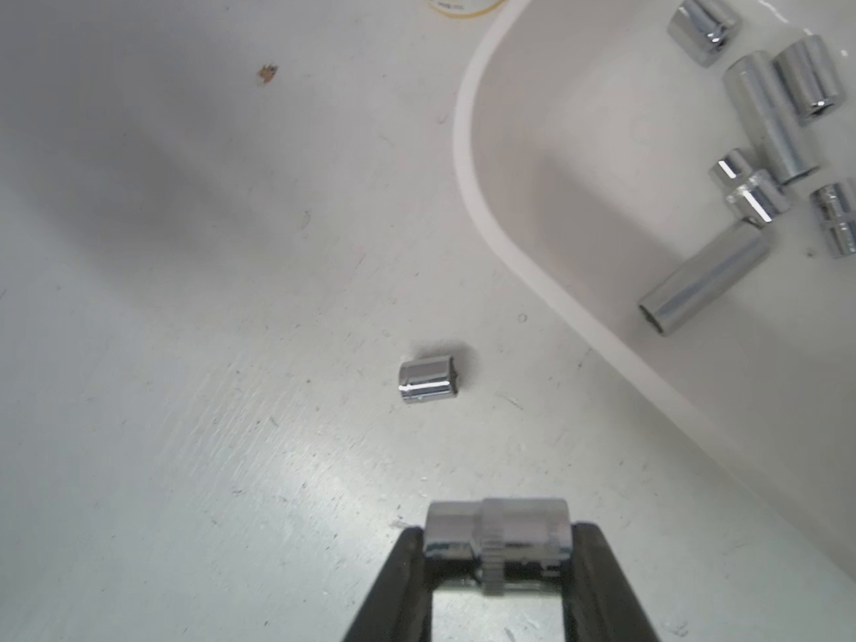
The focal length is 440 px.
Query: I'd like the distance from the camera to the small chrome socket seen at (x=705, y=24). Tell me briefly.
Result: Maybe 183 millimetres.
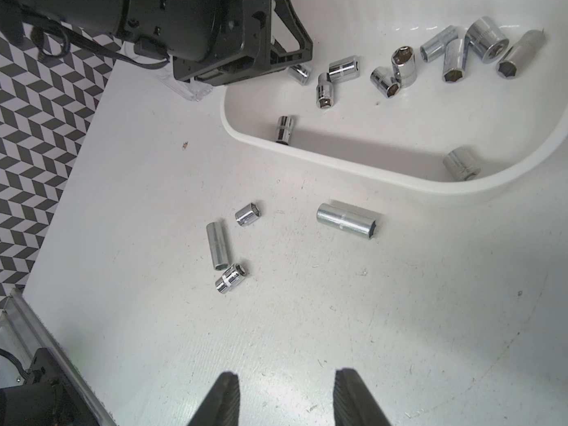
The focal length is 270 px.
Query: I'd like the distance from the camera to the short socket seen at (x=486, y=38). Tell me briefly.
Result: Maybe 194 millimetres.
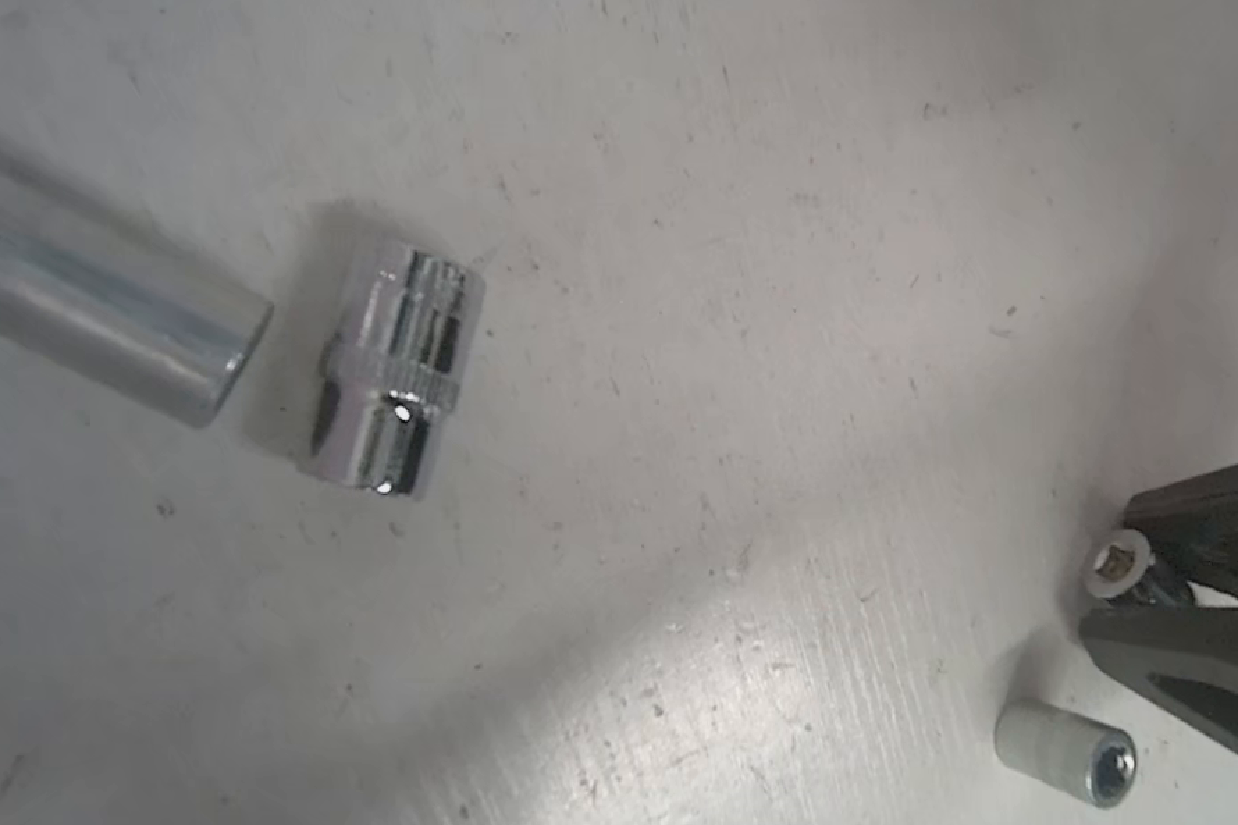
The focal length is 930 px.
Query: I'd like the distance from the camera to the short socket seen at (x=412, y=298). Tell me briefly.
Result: Maybe 115 millimetres.
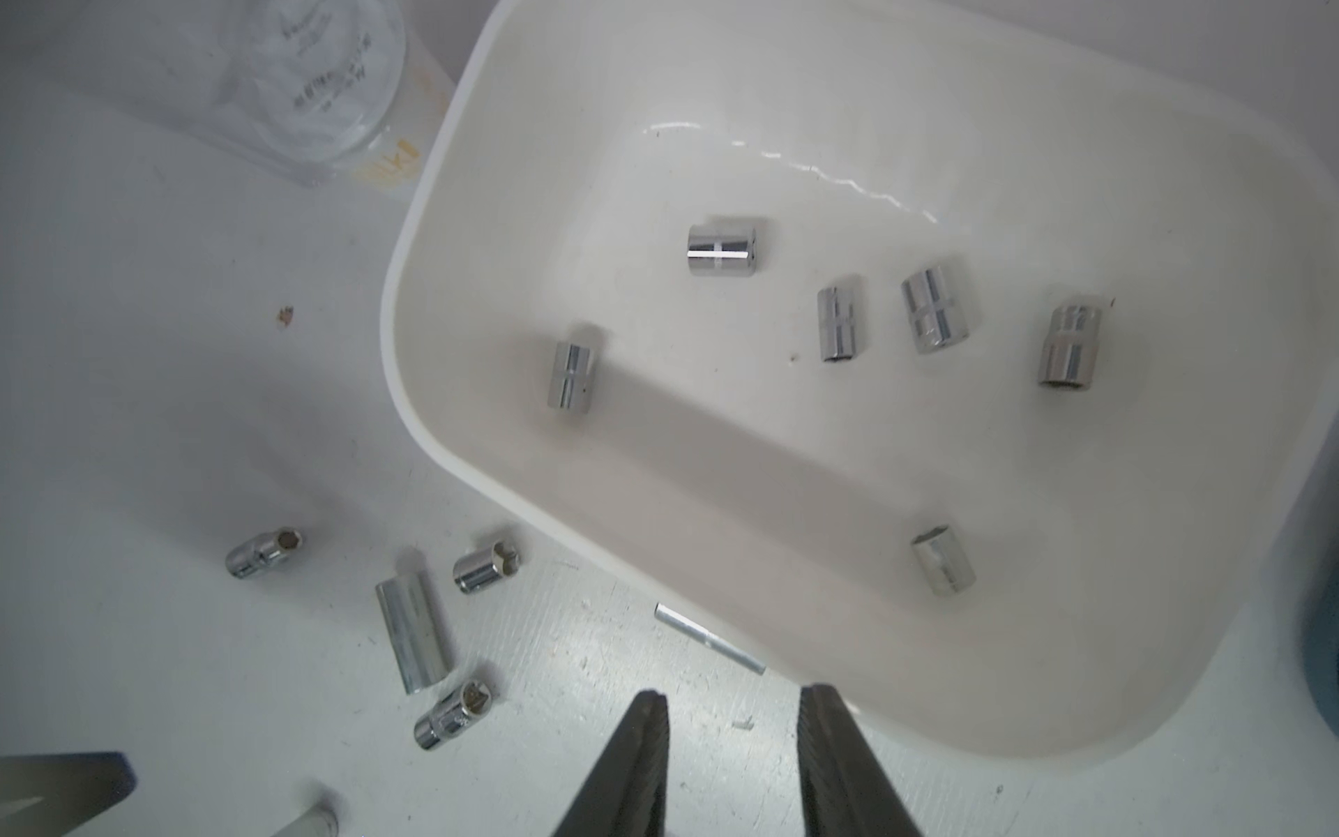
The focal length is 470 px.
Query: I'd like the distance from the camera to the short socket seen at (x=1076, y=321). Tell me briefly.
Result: Maybe 165 millimetres.
